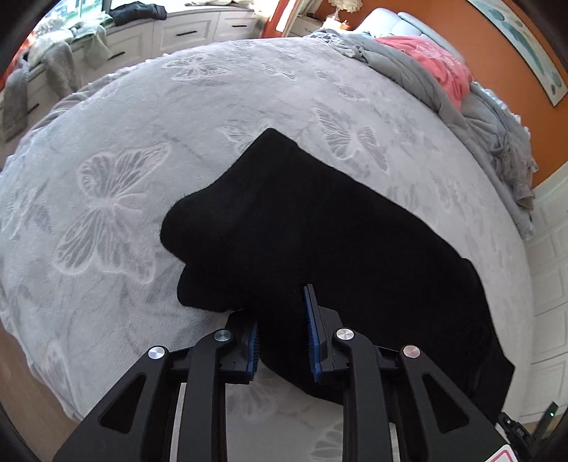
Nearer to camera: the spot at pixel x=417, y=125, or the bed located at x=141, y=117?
the bed located at x=141, y=117
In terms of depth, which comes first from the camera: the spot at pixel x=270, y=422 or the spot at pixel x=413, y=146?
the spot at pixel x=270, y=422
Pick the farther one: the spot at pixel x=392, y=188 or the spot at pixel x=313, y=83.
the spot at pixel x=313, y=83
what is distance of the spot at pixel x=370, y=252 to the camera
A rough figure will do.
176 millimetres
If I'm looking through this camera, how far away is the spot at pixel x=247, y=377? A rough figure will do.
66 millimetres
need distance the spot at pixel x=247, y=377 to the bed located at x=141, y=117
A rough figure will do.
253 millimetres
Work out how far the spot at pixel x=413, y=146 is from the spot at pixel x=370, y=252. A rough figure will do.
345 millimetres
